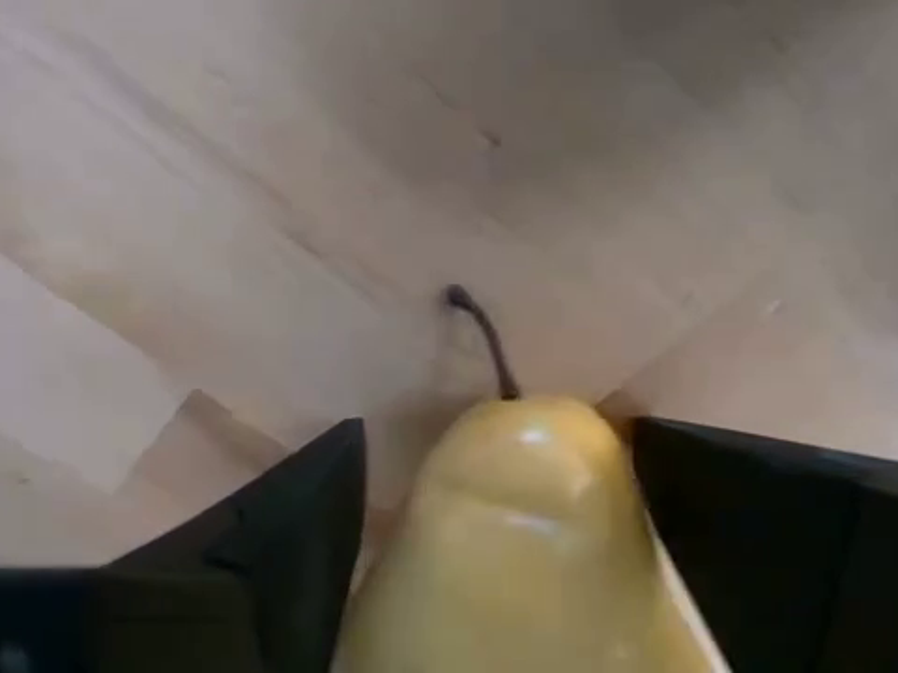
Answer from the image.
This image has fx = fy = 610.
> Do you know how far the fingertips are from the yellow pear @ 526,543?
approx. 24 millimeters
